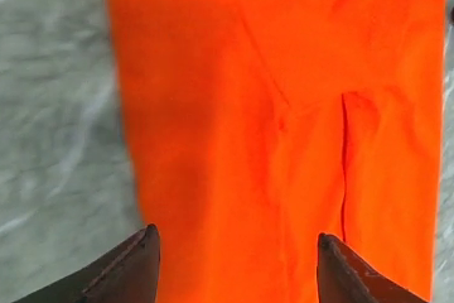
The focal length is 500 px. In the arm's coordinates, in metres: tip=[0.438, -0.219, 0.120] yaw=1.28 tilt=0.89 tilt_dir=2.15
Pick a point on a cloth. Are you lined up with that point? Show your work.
Cloth: pixel (276, 3)
Spot straight below the gripper: (107, 178)
Offset right in the picture ~ 0.087 m
Offset up in the picture ~ 0.081 m
Picture right, in the arm's axes = (cos(yaw), sin(yaw)) = (cos(1.28), sin(1.28)) = (0.287, 0.958)
Picture up, in the arm's axes = (-sin(yaw), cos(yaw)) = (-0.958, 0.287)
Move = offset right * picture right + offset up * picture up = 0.087 * (0.287, 0.958) + 0.081 * (-0.958, 0.287) = (-0.053, 0.107) m
Goal = tip + move = (0.438, -0.219) + (-0.053, 0.107) = (0.385, -0.112) m
Length of the move = sqrt((-0.053)**2 + 0.107**2) = 0.119 m
Lined up (within 0.02 m)? 0.119 >= 0.02, so no
